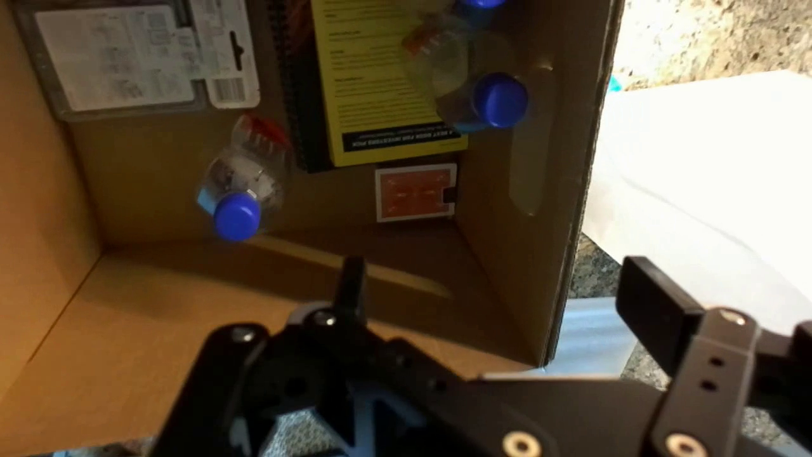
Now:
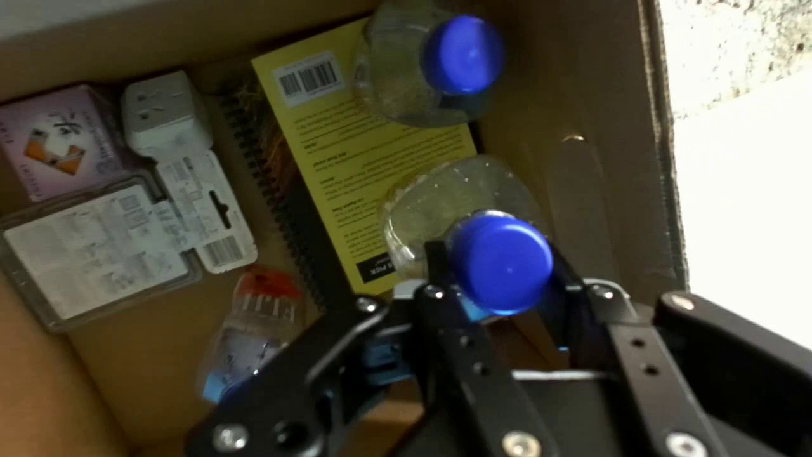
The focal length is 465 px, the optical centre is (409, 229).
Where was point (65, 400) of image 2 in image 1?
[65, 180]
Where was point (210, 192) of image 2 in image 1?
[231, 32]
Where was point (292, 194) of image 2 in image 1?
[301, 56]
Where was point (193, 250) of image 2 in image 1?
[203, 81]
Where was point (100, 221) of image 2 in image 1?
[126, 29]
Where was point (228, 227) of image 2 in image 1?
[239, 69]
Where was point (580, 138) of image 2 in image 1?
[550, 68]
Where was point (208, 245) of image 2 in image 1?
[217, 81]
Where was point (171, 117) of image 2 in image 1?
out of view
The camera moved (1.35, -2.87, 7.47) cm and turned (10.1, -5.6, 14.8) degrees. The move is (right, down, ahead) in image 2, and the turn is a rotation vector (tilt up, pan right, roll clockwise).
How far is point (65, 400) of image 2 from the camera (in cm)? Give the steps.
Same point in image 1: (65, 180)
Lens distortion: small
With the camera's turn undone = (65, 180) rotated by (-10.1, 5.6, -14.8) degrees = (136, 341)
Parallax in x = 136 - 65 = 71 px
Pixels from centre = 136 - 409 = -273 px
Depth = (focal length × move right - pixels from centre × move ahead) / parallax = (465 × 1.35 - (-273) × 7.47) / 71 = (627.75 - (-2039.31)) / 71 = 2667.06 / 71 = 37.6 cm
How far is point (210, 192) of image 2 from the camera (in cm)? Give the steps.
Same point in image 1: (231, 32)
Lens distortion: small
With the camera's turn undone = (231, 32) rotated by (-10.1, 5.6, -14.8) degrees = (258, 168)
Parallax in x = 258 - 210 = 48 px
Pixels from centre = 258 - 409 = -151 px
Depth = (focal length × move right - pixels from centre × move ahead) / parallax = (465 × 1.35 - (-151) × 7.47) / 48 = (627.75 - (-1127.97)) / 48 = 1755.72 / 48 = 36.6 cm
